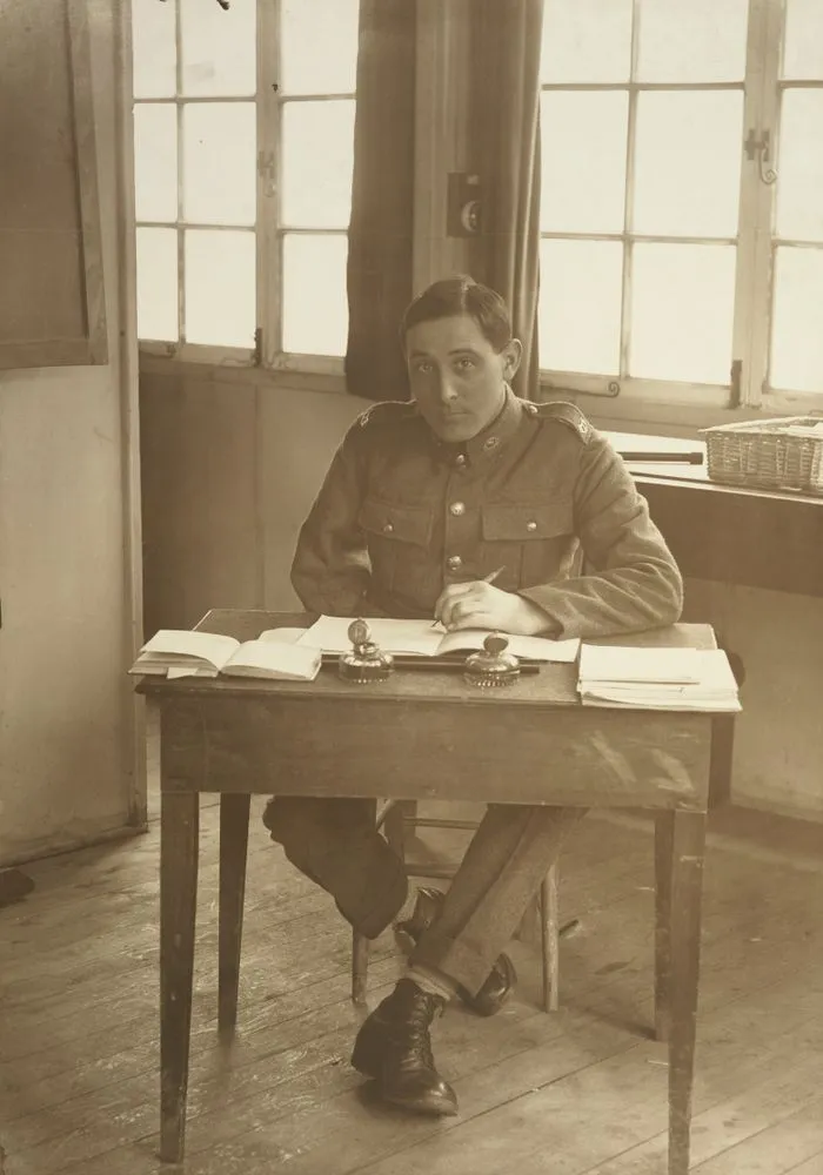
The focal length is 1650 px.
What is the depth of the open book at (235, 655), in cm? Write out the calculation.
Opposite edges: (138, 654), (321, 660)
Physical span ≈ 28.0 cm
Span in pixels = √((321 − 138)² + (660 − 654)²) = 183 px
Depth = focal length × physical span / span in pixels = 1650 × 28.0 / 183 = 252.5 cm
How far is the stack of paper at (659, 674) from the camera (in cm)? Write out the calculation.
Opposite edges: (577, 680), (738, 685)
Physical span ≈ 23.8 cm
Span in pixels = √((738 − 577)² + (685 − 680)²) = 161 px
Depth = focal length × physical span / span in pixels = 1650 × 23.8 / 161 = 243.9 cm
